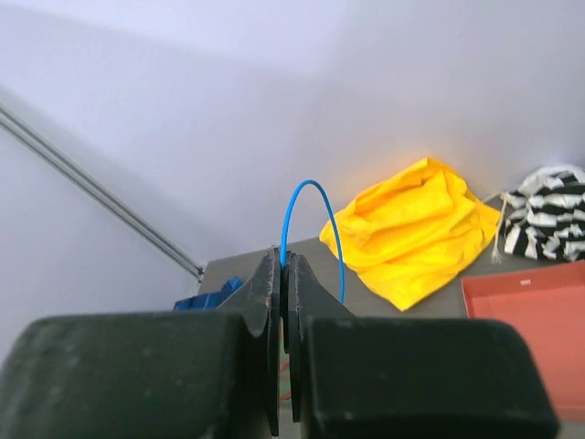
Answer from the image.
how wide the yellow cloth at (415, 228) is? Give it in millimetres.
Approx. 276 millimetres.
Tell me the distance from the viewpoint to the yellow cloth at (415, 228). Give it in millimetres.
Approx. 680 millimetres.
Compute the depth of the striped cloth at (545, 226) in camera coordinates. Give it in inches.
Approx. 22.6 inches.
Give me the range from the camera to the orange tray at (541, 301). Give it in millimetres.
Approx. 569 millimetres.
